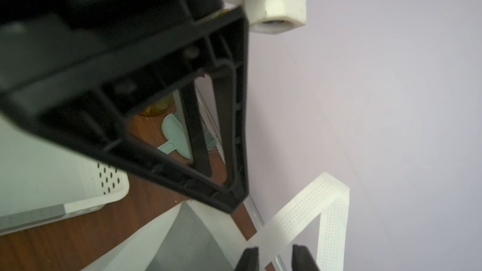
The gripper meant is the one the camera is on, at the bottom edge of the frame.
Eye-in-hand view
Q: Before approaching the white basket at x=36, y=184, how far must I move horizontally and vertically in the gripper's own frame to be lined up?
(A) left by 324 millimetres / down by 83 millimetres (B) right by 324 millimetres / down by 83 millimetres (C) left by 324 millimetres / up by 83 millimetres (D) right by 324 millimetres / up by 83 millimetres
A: A
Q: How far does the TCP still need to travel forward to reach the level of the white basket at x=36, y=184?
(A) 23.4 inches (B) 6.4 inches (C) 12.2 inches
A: B
